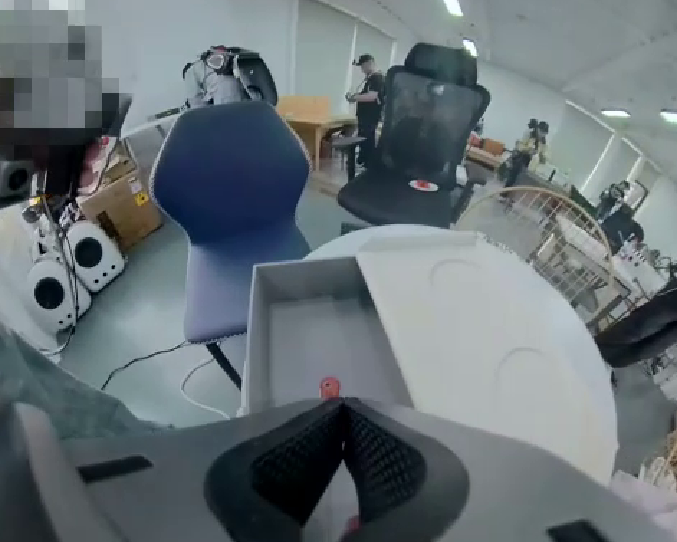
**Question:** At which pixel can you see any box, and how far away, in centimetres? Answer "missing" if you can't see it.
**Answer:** [301, 325], 20.9 centimeters

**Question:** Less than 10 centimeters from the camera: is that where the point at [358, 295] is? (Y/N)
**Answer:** N.

